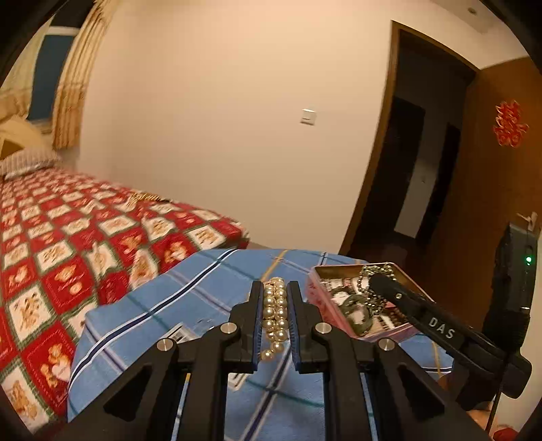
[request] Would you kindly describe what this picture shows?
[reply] A black gripper with a strand of pale beads is above a blue plaid cloth with an open box of jewellery-like items on it, in a room with a red patterned bed and an open wooden door.
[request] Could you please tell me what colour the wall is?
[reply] The wall is off-white.
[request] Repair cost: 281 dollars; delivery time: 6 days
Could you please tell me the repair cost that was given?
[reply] 281 dollars
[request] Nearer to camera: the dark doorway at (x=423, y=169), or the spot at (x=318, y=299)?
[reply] The spot at (x=318, y=299)
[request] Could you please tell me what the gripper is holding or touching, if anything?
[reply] A strand of pale beads
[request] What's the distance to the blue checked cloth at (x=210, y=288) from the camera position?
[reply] 28.2 cm
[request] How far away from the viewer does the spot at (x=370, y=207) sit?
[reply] 275.1 cm
